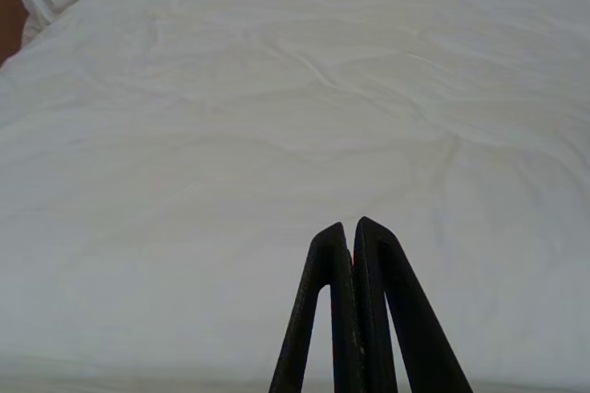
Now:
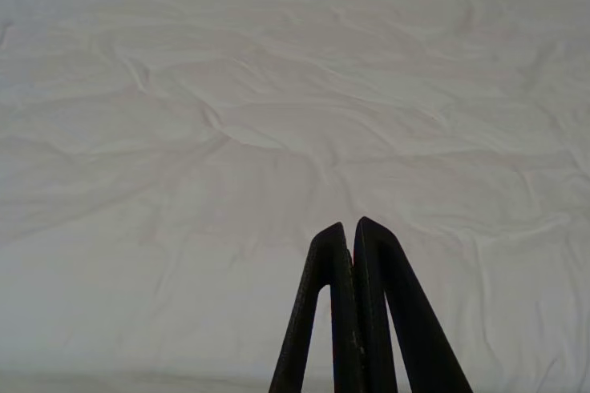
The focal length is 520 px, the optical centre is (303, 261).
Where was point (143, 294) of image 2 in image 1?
[464, 302]
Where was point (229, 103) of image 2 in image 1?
[435, 100]
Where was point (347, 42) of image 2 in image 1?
[517, 39]
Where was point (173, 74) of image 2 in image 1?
[356, 70]
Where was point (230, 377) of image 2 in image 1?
[582, 389]
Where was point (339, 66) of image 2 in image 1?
[524, 64]
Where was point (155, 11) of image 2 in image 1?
[298, 6]
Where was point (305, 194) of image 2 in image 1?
[576, 196]
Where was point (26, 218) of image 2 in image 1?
[295, 220]
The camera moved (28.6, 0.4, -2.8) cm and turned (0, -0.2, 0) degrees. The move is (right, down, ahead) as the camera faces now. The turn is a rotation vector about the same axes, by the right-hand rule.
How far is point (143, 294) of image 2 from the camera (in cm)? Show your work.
Match in image 1: (464, 302)
Lens distortion: small
Corrected for the turn = (464, 302) rotated by (0, 0.2, 0) degrees = (466, 302)
Disparity in x = 466 - 143 = 323 px
Pixels from centre = 466 - 303 = 163 px
Depth = (focal length · move right - pixels from centre · move ahead) / disparity = (520 · 28.6 - 163 · (-2.8)) / 323 = (14872 - (-456.4)) / 323 = 15328.4 / 323 = 47.5 cm
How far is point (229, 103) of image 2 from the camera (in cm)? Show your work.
Match in image 1: (435, 100)
Lens distortion: small
Corrected for the turn = (435, 100) rotated by (0, 0.2, 0) degrees = (437, 100)
Disparity in x = 437 - 229 = 208 px
Pixels from centre = 437 - 303 = 134 px
Depth = (focal length · move right - pixels from centre · move ahead) / disparity = (520 · 28.6 - 134 · (-2.8)) / 208 = (14872 - (-375.2)) / 208 = 15247.2 / 208 = 73.3 cm
